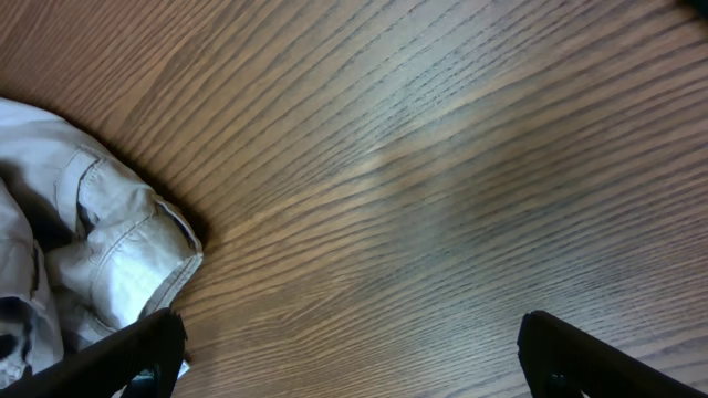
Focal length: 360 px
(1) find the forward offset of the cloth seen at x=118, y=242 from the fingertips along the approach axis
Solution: approximately 0.116m
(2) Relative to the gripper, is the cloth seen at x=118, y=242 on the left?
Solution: yes
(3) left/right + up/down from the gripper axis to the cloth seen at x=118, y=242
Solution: 0.144m left and 0.046m down
